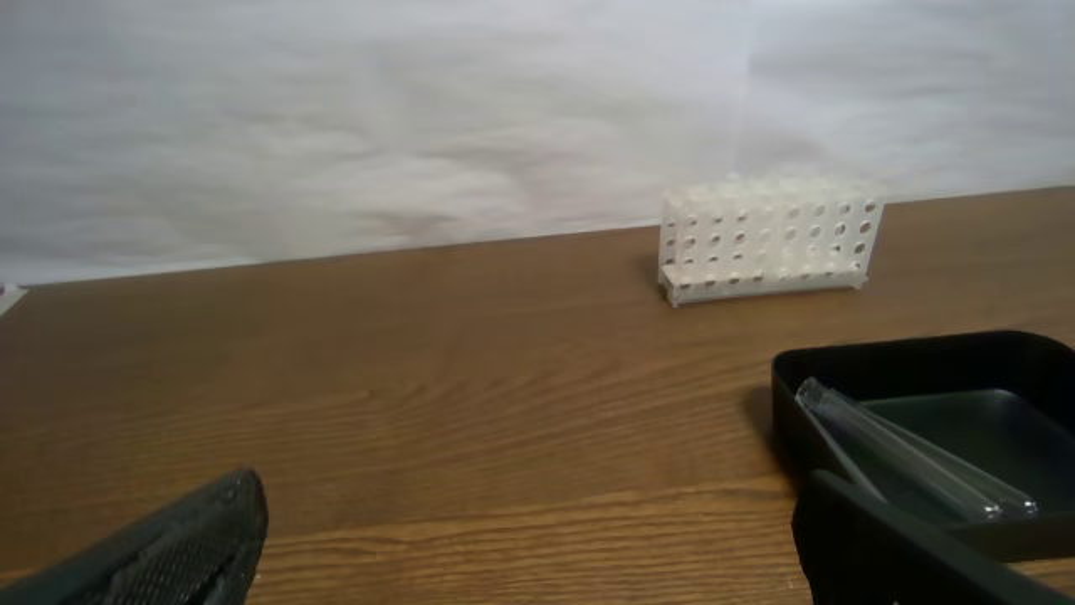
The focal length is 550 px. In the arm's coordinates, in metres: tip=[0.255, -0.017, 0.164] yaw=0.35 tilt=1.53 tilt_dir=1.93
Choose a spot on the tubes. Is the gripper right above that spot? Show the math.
Tubes: at (901, 452)
Spot straight below the gripper: below the picture
Gap right in the picture: about 0.200 m
Gap up in the picture: about 0.184 m
Picture right, in the arm's axes = (cos(yaw), sin(yaw)) = (cos(0.35), sin(0.35)) = (0.939, 0.343)
Picture up, in the arm's axes = (-sin(yaw), cos(yaw)) = (-0.343, 0.939)
Move = gap right * picture right + gap up * picture up = 0.200 * (0.939, 0.343) + 0.184 * (-0.343, 0.939) = (0.125, 0.241) m
Goal = tip + move = (0.255, -0.017) + (0.125, 0.241) = (0.380, 0.224) m
Distance to move = sqrt(0.125^2 + 0.241^2) = 0.271 m
Lined up (within 0.02 m)? 0.271 >= 0.02, so no
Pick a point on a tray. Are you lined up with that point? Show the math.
Tray: at (840, 363)
Spot straight below the gripper: below the picture
Gap right in the picture: about 0.180 m
Gap up in the picture: about 0.233 m
Picture right, in the arm's axes = (cos(yaw), sin(yaw)) = (cos(0.35), sin(0.35)) = (0.939, 0.343)
Picture up, in the arm's axes = (-sin(yaw), cos(yaw)) = (-0.343, 0.939)
Move = gap right * picture right + gap up * picture up = 0.180 * (0.939, 0.343) + 0.233 * (-0.343, 0.939) = (0.089, 0.281) m
Goal = tip + move = (0.255, -0.017) + (0.089, 0.281) = (0.344, 0.264) m
Distance to move = sqrt(0.089^2 + 0.281^2) = 0.295 m
Lined up (within 0.02 m)? 0.295 >= 0.02, so no
